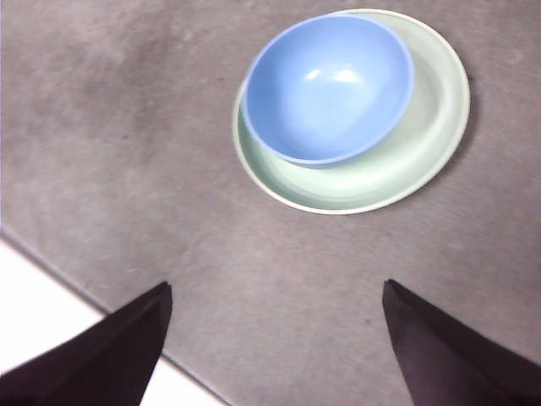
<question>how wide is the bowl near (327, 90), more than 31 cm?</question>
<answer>No</answer>
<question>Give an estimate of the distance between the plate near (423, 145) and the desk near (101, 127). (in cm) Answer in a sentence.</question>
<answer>The plate near (423, 145) and the desk near (101, 127) sit about 34.2 cm from each other.</answer>
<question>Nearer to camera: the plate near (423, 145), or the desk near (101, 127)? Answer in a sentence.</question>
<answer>In the depth comparison of the plate near (423, 145) and the desk near (101, 127), the closer one is the plate.</answer>
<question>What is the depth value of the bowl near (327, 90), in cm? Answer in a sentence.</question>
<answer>In camera coordinates, the bowl near (327, 90) has a depth of 37.7 cm.</answer>
